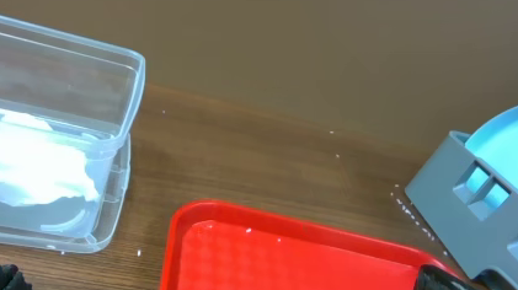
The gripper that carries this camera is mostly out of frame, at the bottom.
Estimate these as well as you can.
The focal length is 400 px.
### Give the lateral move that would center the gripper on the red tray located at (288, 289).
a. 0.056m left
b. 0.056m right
b.

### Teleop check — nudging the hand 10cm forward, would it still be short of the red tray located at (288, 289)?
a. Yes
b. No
a.

